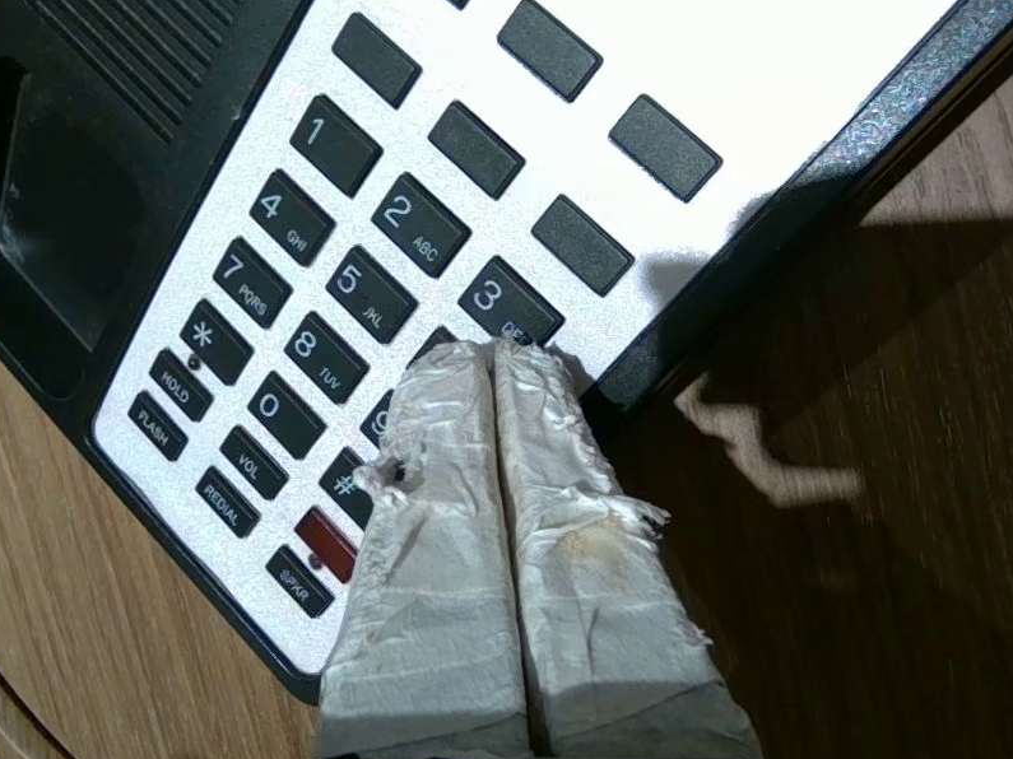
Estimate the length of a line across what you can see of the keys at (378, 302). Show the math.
Physical size: about 1.5 cm
Endpoints: (341, 265), (402, 326)
Size in the image = sqrt((402 - 341)^2 + (326 - 265)^2) = 86 px
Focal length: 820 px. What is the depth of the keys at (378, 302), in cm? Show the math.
Depth = focal length * physical size / size in the image = 820 * 1.5 / 86 = 14.3 cm
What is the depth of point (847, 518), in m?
0.154
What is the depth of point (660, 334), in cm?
12.1
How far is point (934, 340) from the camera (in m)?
0.142
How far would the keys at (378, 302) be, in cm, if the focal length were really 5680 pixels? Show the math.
Depth = focal length * physical size / size in the image = 5680 * 1.5 / 86 = 99.1 cm
